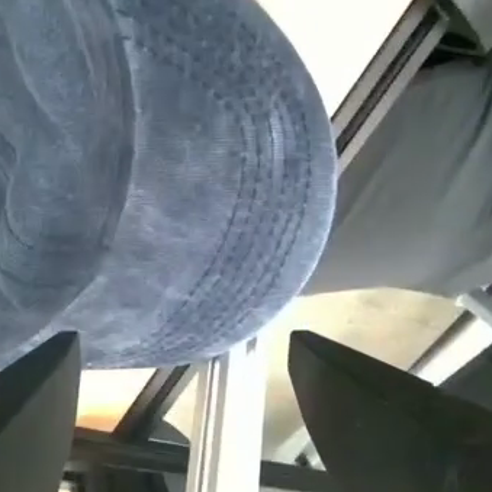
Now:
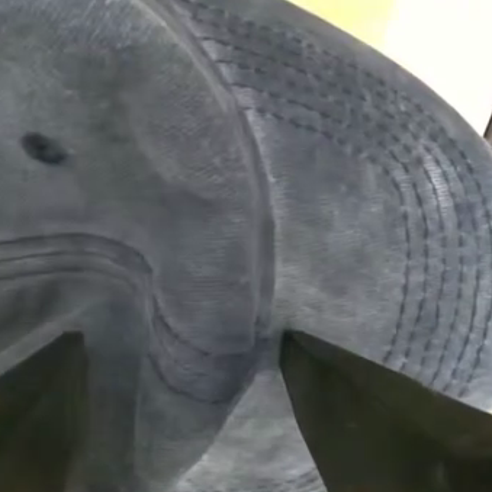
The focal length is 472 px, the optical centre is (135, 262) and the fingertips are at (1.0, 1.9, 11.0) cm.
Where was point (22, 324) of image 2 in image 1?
out of view
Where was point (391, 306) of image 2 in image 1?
[216, 234]
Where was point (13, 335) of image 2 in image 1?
out of view
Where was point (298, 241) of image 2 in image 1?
[151, 168]
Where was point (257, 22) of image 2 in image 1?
out of view
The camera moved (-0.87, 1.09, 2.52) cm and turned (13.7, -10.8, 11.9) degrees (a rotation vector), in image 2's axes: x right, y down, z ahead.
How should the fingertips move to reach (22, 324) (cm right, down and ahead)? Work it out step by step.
In image 1: out of view, so can't triangulate
Depth: about 11.4 cm
Right of the camera = (x - centre x) * depth / focal length = (22 - 135) * 11.4 / 472 = -2.7 cm
Down from the camera = (y - centre y) * depth / focal length = (324 - 262) * 11.4 / 472 = 1.5 cm
Offset = (right, down, depth) - fingertips = (-2.7, 1.5, 11.4) - (1.0, 1.9, 11.0) = (-3.7, -0.4, 0.4) cm
If I closed now, would that point be between the fingertips? maybe
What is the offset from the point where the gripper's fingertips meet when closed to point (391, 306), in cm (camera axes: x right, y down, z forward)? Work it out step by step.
In image 1: (216, 234)
Lens distortion: small
Corrected for the turn = (216, 234) rotated by (-13.7, 10.8, -11.9) degrees = (317, 322)
Parallax in x = 317 - 391 = -74 px
Pixels from centre = 317 - 135 = 182 px
Depth = (focal length * move right - pixels from centre * move ahead) / parallax = (472 * (-0.87) - 182 * 2.52) / (-74) = (-410.64 - 458.64) / (-74) = -869.28 / (-74) = 11.7 cm
Right of the camera = (x - centre x) * depth / focal length = (391 - 135) * 11.7 / 472 = 6.3 cm
Down from the camera = (y - centre y) * depth / focal length = (306 - 262) * 11.7 / 472 = 1.1 cm
Offset = (right, down, depth) - fingertips = (6.3, 1.1, 11.7) - (1.0, 1.9, 11.0) = (5.3, -0.8, 0.7) cm
If I closed now, would that point be between the fingertips? no
